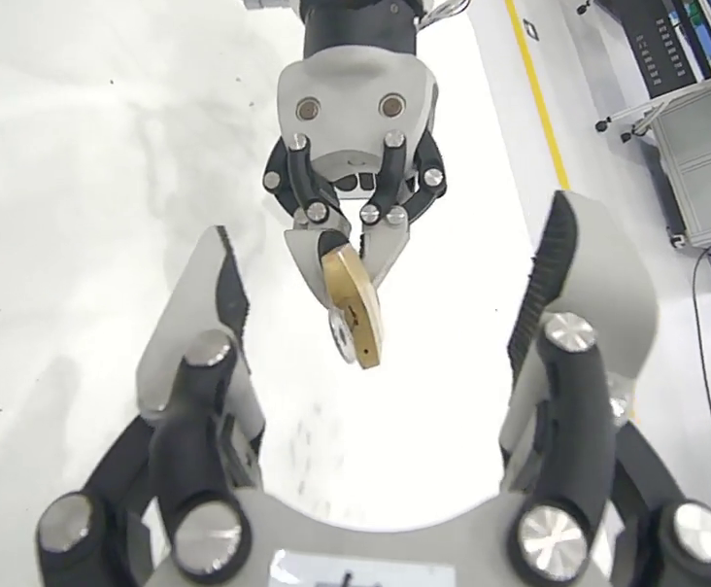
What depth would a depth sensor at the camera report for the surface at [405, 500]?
About 371 millimeters
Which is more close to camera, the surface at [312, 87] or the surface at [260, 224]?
The surface at [312, 87]
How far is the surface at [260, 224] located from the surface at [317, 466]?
About 176 millimeters
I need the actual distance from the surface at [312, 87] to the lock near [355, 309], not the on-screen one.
About 103 millimeters
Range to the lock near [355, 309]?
About 185 millimeters
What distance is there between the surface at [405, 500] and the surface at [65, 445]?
About 237 millimeters
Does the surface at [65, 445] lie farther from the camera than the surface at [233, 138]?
No
